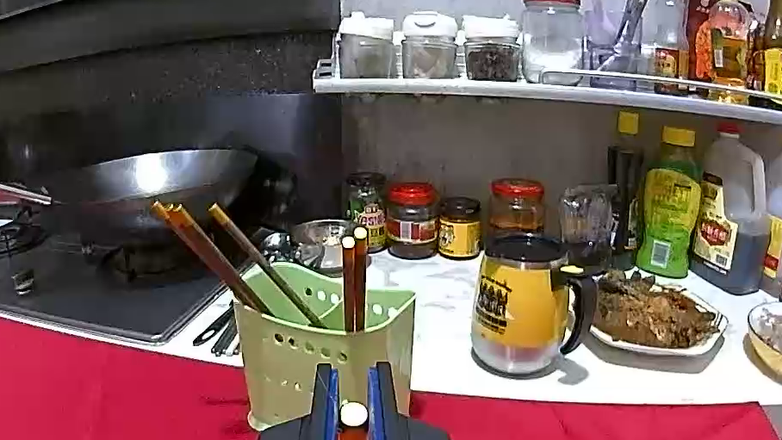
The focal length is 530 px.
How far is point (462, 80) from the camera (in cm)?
69.8
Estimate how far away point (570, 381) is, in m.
0.52
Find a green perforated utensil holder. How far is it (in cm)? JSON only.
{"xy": [283, 352], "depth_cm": 40.6}
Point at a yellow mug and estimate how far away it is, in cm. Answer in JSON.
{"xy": [527, 281], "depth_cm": 49.1}
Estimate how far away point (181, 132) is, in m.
0.96
